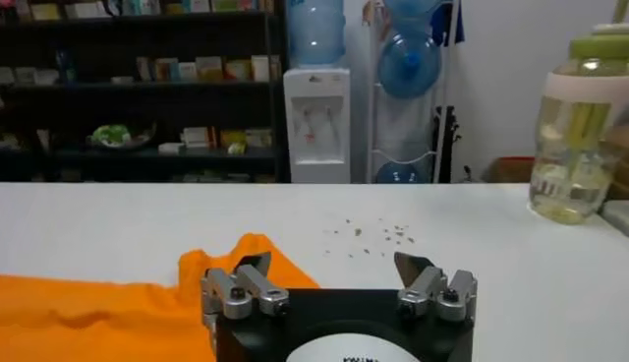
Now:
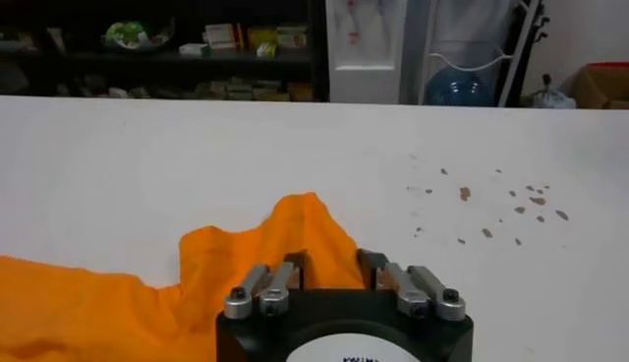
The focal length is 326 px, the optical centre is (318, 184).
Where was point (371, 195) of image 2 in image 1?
[300, 235]
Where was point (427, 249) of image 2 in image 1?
[330, 260]
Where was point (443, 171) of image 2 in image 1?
[348, 220]
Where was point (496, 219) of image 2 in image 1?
[374, 244]
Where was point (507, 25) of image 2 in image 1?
[431, 129]
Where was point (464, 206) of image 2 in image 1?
[356, 238]
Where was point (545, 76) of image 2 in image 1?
[466, 167]
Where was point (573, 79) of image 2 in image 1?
[489, 170]
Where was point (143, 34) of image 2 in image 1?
[127, 135]
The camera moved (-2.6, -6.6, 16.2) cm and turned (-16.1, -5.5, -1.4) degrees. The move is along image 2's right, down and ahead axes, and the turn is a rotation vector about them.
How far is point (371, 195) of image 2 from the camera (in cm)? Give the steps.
Same point in image 1: (300, 235)
Lens distortion: small
Corrected for the turn = (300, 235) rotated by (16.1, 5.5, 1.4) degrees = (331, 143)
Shift in y = 143 - 195 = -52 px
Pixels from centre = 143 - 184 = -41 px
Depth = (focal length * move down - pixels from centre * move ahead) / shift = (326 * (-6.6) - (-41) * 16.2) / (-52) = (-2151.6 - (-664.2)) / (-52) = -1487.4 / (-52) = 28.6 cm
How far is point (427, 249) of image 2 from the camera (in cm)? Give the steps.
Same point in image 1: (330, 260)
Lens distortion: small
Corrected for the turn = (330, 260) rotated by (16.1, 5.5, 1.4) degrees = (360, 168)
Shift in y = 168 - 249 = -81 px
Pixels from centre = 168 - 184 = -16 px
Depth = (focal length * move down - pixels from centre * move ahead) / shift = (326 * (-6.6) - (-16) * 16.2) / (-81) = (-2151.6 - (-259.2)) / (-81) = -1892.4 / (-81) = 23.4 cm
